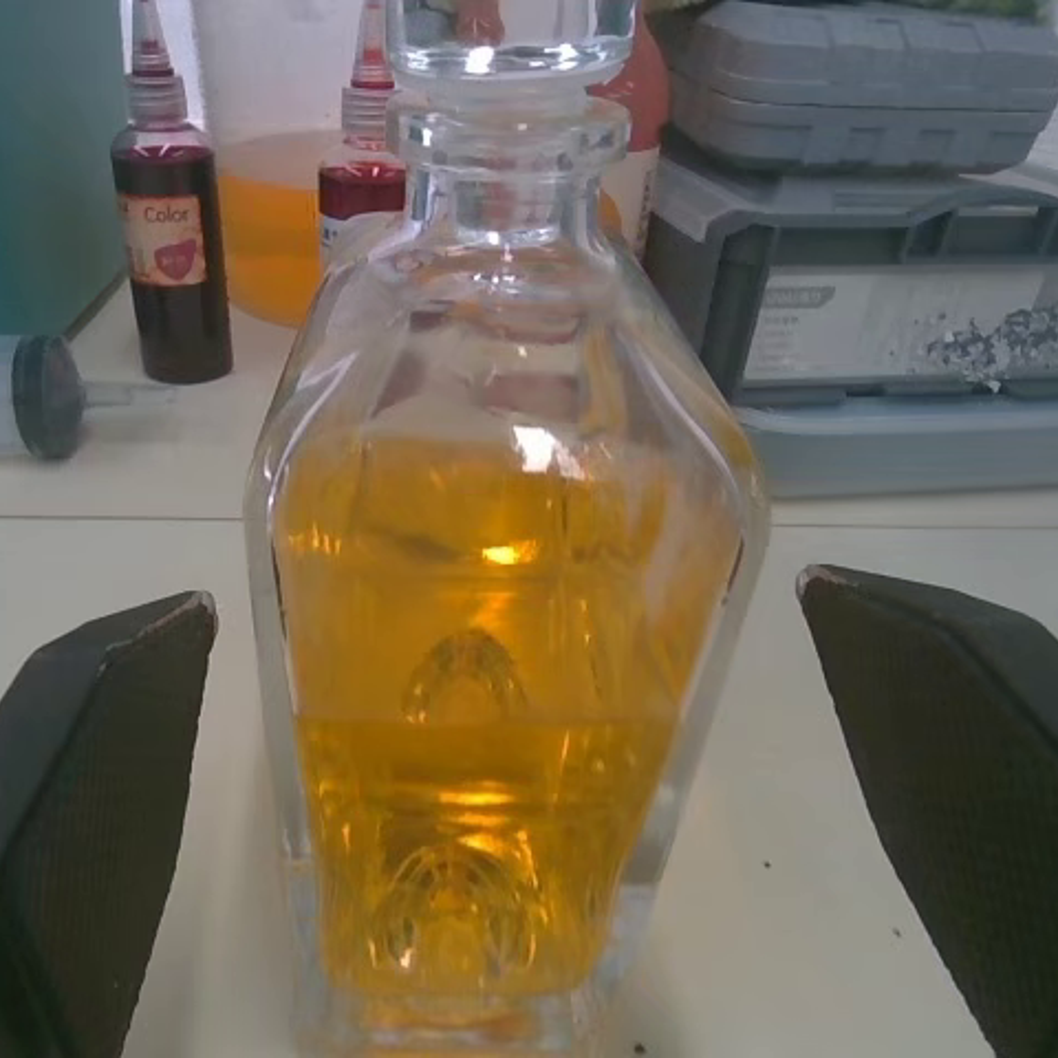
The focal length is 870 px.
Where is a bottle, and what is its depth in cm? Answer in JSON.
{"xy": [162, 155], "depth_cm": 31.6}
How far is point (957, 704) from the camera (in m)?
0.07
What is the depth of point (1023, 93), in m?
0.29
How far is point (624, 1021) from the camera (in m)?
0.14
